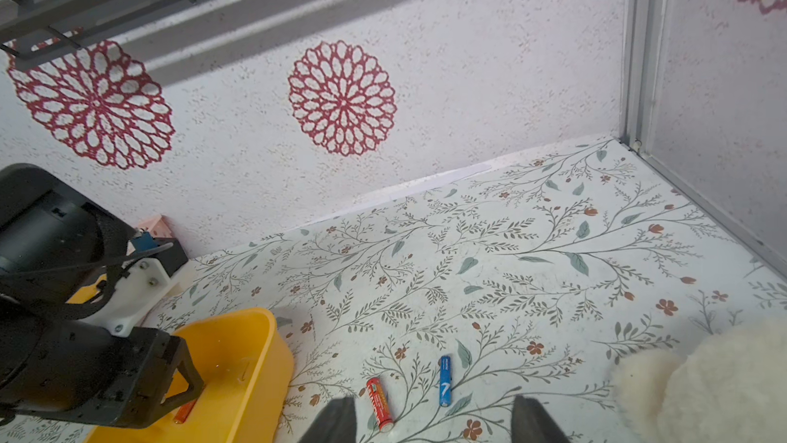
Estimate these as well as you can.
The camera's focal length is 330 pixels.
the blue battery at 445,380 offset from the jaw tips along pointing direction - 0.154 m.
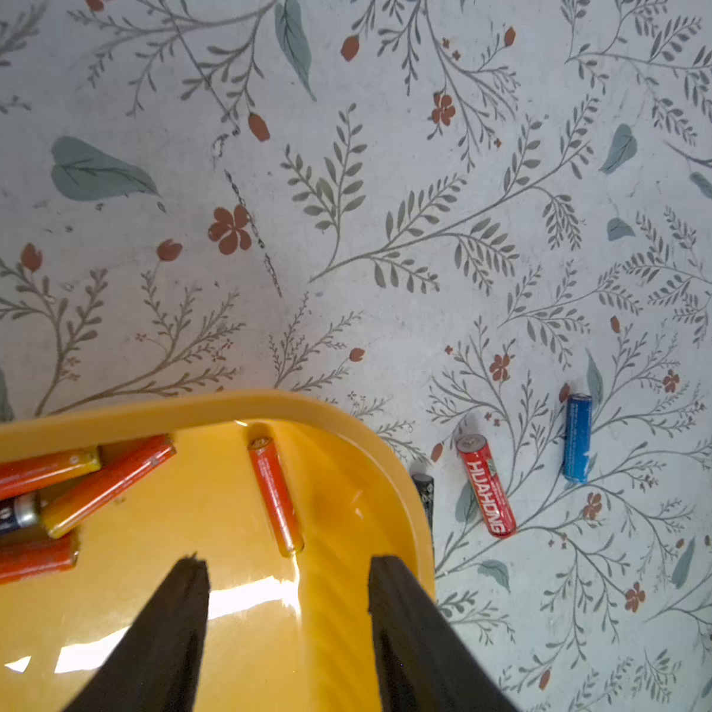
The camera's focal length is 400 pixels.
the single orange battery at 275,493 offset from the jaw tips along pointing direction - 0.051 m.
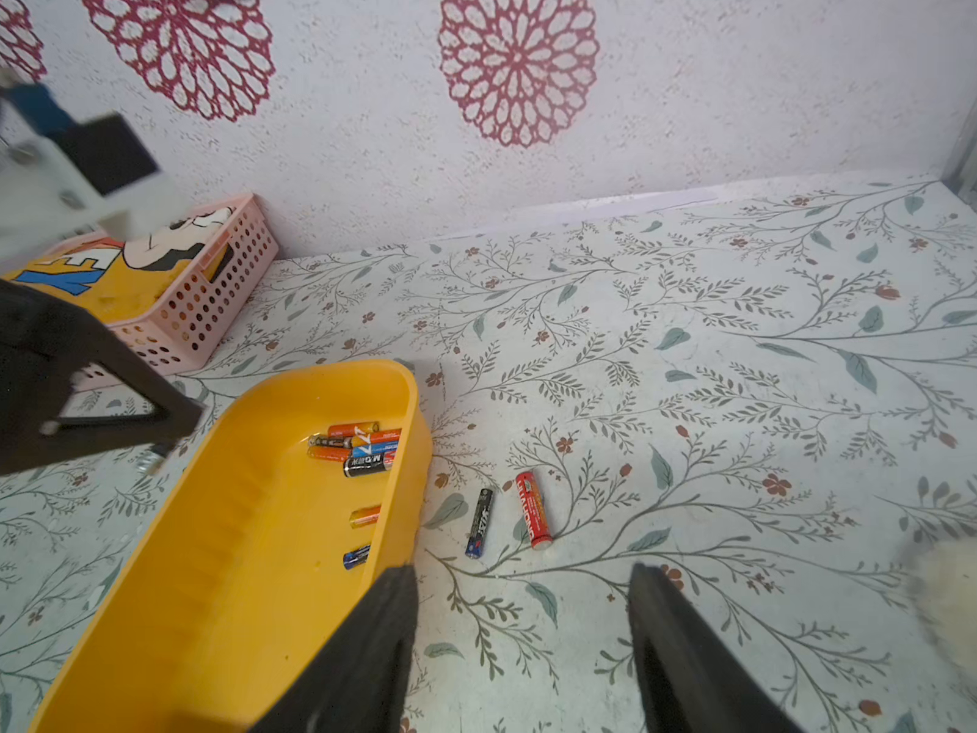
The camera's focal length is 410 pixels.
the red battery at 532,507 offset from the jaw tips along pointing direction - 0.138 m.
